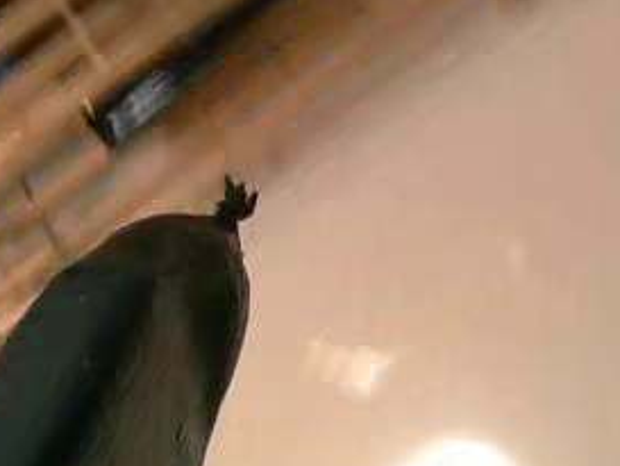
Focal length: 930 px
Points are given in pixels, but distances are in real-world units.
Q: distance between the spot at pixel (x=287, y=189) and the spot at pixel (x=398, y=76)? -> 15.2 cm
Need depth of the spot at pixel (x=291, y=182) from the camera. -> 89.0 cm
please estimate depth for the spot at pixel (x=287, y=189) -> 89.1 cm
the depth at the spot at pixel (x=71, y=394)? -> 6.8 cm
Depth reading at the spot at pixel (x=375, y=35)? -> 89.3 cm
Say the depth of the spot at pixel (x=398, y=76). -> 87.6 cm
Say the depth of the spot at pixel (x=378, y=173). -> 86.1 cm
